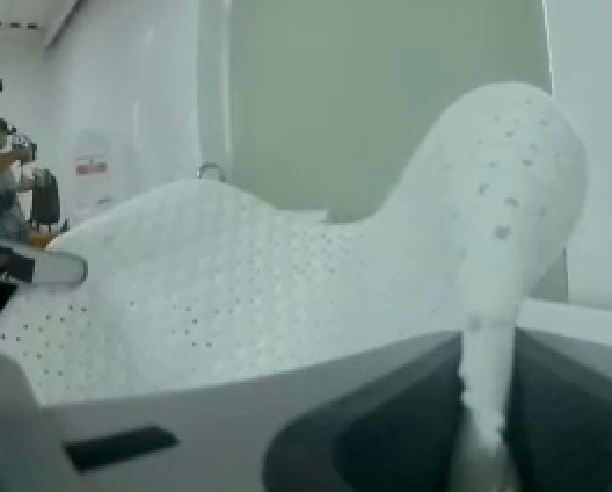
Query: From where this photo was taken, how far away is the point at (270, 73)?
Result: Around 159.4 centimeters
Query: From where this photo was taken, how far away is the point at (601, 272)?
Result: Around 71.2 centimeters
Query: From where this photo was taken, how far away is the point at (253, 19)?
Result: Around 161.5 centimeters
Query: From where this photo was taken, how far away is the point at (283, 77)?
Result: Around 153.6 centimeters
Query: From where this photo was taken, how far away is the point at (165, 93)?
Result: Around 202.3 centimeters
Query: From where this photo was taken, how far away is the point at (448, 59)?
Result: Around 98.0 centimeters
